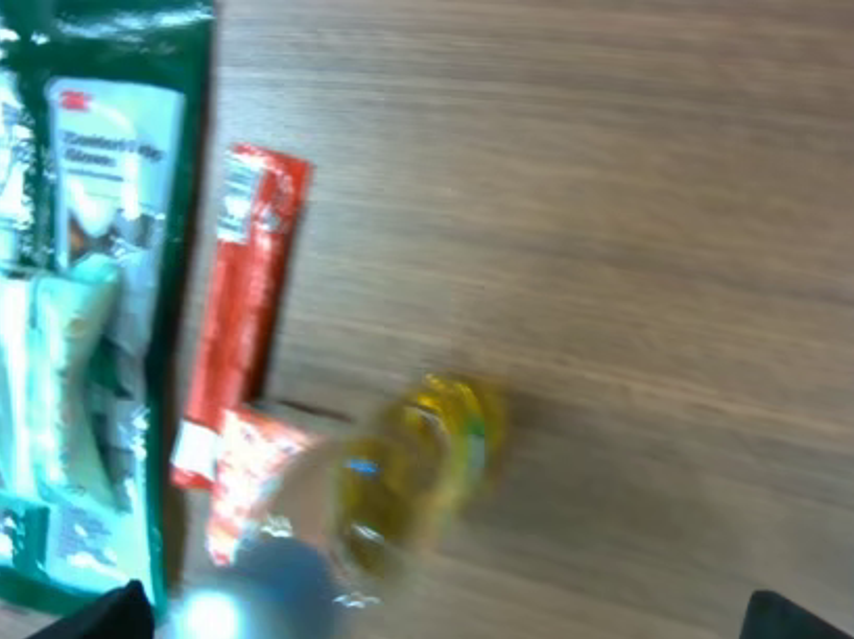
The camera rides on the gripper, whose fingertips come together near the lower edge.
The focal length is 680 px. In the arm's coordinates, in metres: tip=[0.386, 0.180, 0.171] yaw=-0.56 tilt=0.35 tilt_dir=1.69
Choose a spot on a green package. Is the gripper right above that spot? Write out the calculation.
Green package: at (67, 84)
Where the gripper would land: (550, 394)
Error right in the image ≈ -0.207 m
Error up in the image ≈ 0.126 m
Image right, in the arm's axes = (cos(yaw), sin(yaw)) = (cos(-0.56), sin(-0.56)) = (0.847, -0.531)
Image up, in the arm's axes = (-sin(yaw), cos(yaw)) = (0.531, 0.847)
Move = error right × image right + error up × image up = -0.207 × (0.847, -0.531) + 0.126 × (0.531, 0.847) = (-0.108, 0.217) m
Target = tip + move = (0.386, 0.180) + (-0.108, 0.217) = (0.278, 0.397) m
Length of the move = √((-0.108)² + 0.217²) = 0.242 m
Lined up (within 0.02 m)? 0.242 ≥ 0.02, so no
